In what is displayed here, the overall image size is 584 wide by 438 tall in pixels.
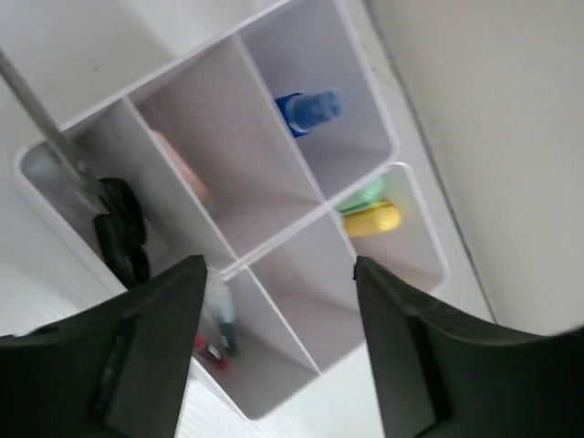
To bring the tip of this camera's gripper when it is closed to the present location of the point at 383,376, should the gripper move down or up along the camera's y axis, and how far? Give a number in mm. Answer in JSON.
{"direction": "down", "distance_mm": 30}

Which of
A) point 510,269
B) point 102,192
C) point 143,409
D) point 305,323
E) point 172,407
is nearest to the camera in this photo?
point 143,409

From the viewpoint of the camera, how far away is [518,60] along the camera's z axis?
0.37m

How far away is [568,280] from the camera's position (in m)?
0.51

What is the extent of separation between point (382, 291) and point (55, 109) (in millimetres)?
213

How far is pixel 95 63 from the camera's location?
0.723 feet

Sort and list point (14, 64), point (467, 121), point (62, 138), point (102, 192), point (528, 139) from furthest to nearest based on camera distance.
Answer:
point (467, 121) > point (528, 139) > point (14, 64) > point (102, 192) > point (62, 138)

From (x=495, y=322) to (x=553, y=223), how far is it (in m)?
0.26

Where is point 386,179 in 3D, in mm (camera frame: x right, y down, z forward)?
(55, -27, 215)

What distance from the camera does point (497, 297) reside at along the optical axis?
0.63 meters

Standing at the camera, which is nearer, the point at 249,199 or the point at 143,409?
the point at 143,409

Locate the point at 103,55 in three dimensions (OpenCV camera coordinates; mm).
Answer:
(-121, -107, 223)

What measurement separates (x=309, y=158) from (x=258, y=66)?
64mm

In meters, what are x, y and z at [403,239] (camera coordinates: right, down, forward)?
(0.074, 0.010, 0.241)

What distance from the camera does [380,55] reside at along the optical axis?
0.41 metres

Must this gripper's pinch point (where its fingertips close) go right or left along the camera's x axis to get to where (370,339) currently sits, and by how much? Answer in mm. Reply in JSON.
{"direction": "right", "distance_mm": 33}

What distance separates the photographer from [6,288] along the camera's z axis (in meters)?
0.19

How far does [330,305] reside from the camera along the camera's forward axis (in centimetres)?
26.2

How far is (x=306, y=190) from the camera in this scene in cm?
19.3

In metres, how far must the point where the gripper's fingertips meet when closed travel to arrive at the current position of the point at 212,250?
0.06

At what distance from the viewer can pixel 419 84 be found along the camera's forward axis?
45.5 centimetres

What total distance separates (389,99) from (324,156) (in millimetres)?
242

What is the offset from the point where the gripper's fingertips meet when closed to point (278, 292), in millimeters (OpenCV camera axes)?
(-8, 42, 155)

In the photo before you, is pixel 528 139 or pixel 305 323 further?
pixel 528 139

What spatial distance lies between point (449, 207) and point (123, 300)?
20.59 inches

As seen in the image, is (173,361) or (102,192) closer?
(173,361)

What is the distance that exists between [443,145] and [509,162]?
86 millimetres
